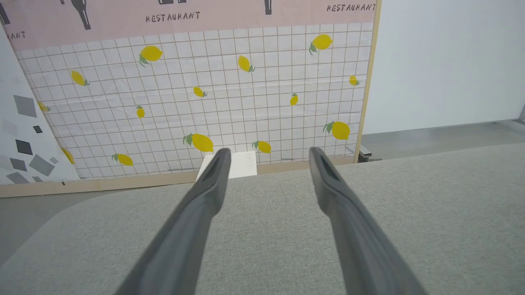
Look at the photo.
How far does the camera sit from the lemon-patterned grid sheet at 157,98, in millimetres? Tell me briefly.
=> The lemon-patterned grid sheet at 157,98 is at a depth of 739 millimetres.
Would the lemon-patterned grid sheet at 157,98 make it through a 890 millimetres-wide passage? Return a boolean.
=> true
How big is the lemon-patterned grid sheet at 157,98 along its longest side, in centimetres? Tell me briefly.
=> The longest visible dimension of the lemon-patterned grid sheet at 157,98 is 124.5 centimetres.
